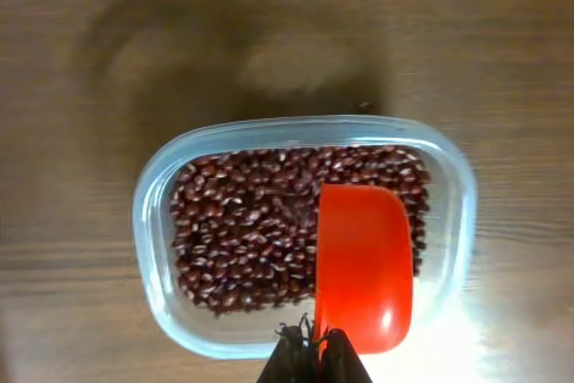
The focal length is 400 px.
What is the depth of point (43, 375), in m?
0.273
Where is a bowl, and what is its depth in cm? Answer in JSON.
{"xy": [235, 336], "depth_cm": 20.6}
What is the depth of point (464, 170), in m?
0.187
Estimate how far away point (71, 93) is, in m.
0.217
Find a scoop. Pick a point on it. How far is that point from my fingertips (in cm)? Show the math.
Where the fingertips would meet: pixel (319, 348), depth ~ 9.5 cm
Scoop: pixel (363, 253), depth ~ 11.4 cm
Forward = object depth - fingertip depth = 11.4 - 9.5 = 1.9 cm
Right of the fingertips ~ 1.3 cm
Down from the fingertips ~ -2.0 cm
Straight-line distance = sqrt(forward**2 + right**2 + down**2) = sqrt(1.9**2 + 1.3**2 + (-2.0)**2) = 3.0 cm
